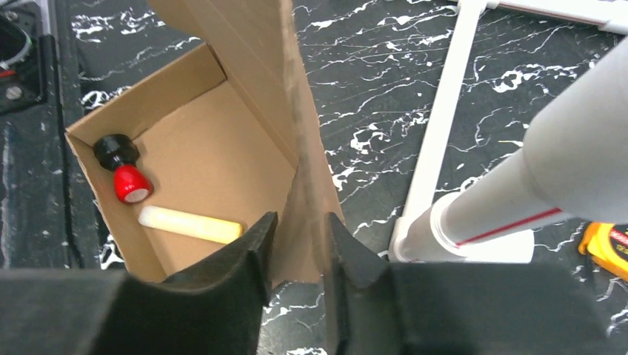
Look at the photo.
camera to the yellow tape measure distance pls
[millimetres] Return JSON. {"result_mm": 303}
How big is the gap between the gripper tips and the box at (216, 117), in millimetres? Return JSON. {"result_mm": 292}
Would a move to the left bring the gripper in line with the yellow tape measure? Return JSON. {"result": false}
